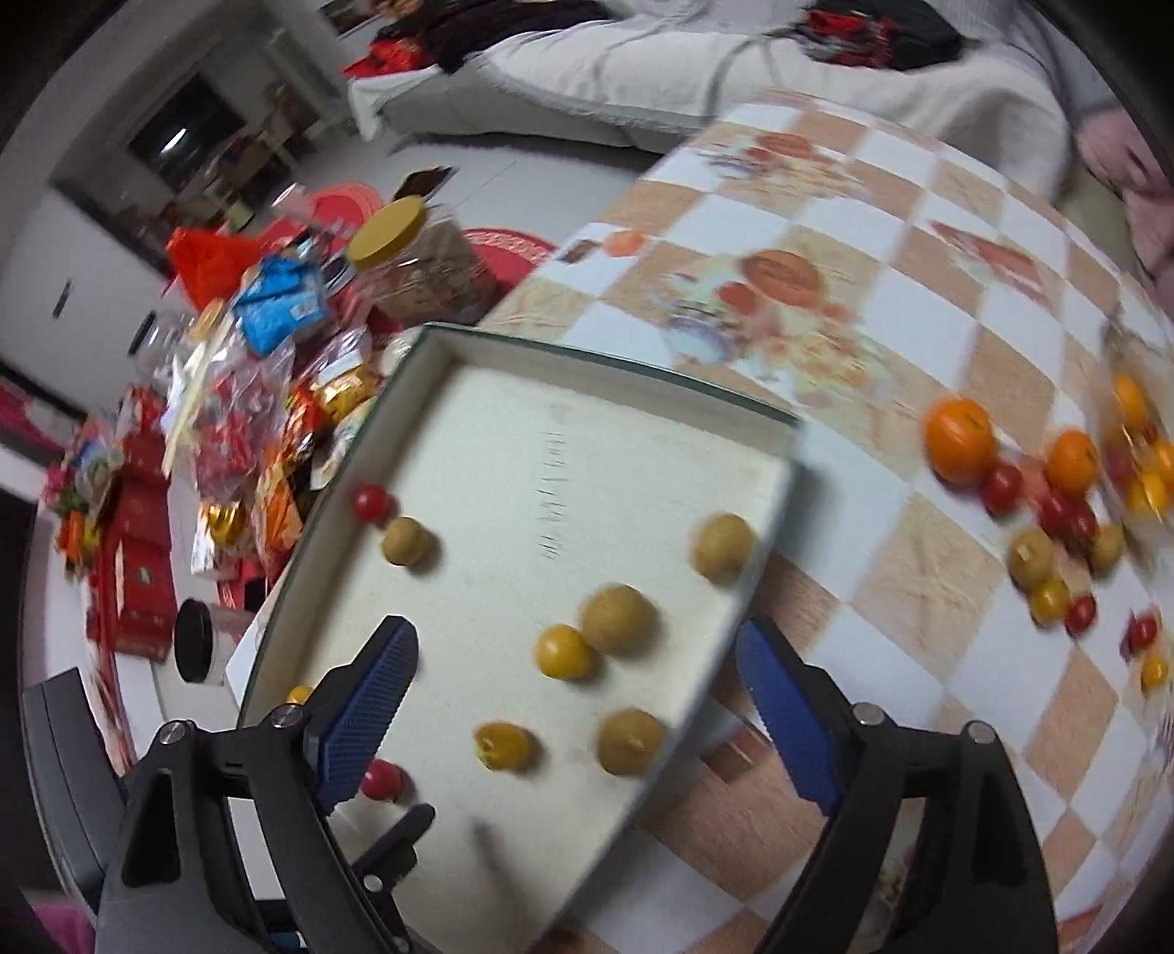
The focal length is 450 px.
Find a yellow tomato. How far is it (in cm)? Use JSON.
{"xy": [563, 652], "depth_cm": 16.9}
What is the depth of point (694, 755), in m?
0.159
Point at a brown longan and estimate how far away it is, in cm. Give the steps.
Pixel: (618, 619)
Endpoints: (597, 649), (641, 593)
Apparent size = sqrt((641 - 597)^2 + (649 - 593)^2) = 71 px
Real size ≈ 2.7 cm
Distance from the camera = focal length * real size / apparent size = 450 * 2.7 / 71 = 17.1 cm
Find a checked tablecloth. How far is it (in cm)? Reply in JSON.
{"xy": [916, 308], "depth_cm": 18.3}
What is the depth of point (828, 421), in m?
0.185
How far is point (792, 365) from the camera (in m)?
0.199
